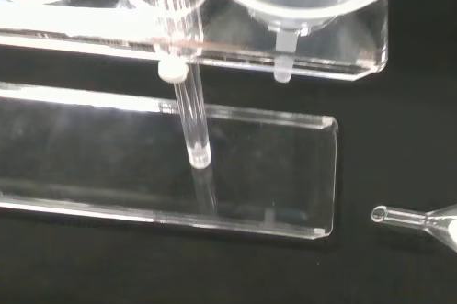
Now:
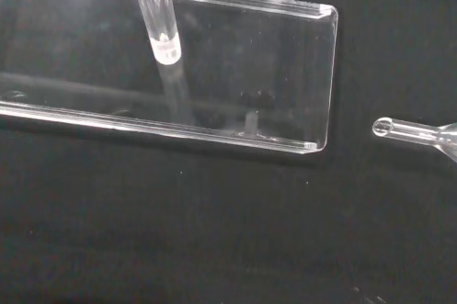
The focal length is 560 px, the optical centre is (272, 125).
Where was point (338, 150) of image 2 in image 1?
[343, 234]
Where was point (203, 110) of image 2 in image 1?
[229, 205]
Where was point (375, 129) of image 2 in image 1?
[373, 215]
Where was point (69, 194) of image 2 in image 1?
[120, 278]
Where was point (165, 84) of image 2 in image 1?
[196, 185]
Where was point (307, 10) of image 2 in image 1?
[312, 122]
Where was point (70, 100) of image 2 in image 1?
[121, 200]
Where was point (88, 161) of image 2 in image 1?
[136, 250]
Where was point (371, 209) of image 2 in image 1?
[374, 286]
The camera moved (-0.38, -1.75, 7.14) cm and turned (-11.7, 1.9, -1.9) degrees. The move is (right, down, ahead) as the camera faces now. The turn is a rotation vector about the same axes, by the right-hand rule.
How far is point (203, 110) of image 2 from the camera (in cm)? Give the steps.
Match in image 1: (229, 205)
Lens distortion: small
With the camera's turn undone = (229, 205) rotated by (11.7, -1.9, 1.9) degrees = (210, 88)
Disparity in y = 88 − 110 = -22 px
Pixels from centre = 88 − 125 = -37 px
Depth = (focal length × move down − pixels from centre × move ahead) ÷ disparity = (560 × (-1.75) − (-37) × 7.14) ÷ (-22) = (-980 − (-264.18)) ÷ (-22) = -715.82 ÷ (-22) = 32.5 cm
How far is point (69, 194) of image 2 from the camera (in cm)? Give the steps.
Match in image 1: (120, 278)
Lens distortion: small
With the camera's turn undone = (120, 278) rotated by (11.7, -1.9, 1.9) degrees = (102, 156)
Disparity in y = 156 − 194 = -38 px
Pixels from centre = 156 − 125 = 31 px
Depth = (focal length × move down − pixels from centre × move ahead) ÷ disparity = (560 × (-1.75) − 31 × 7.14) ÷ (-38) = (-980 − 221.34) ÷ (-38) = -1201.34 ÷ (-38) = 31.6 cm
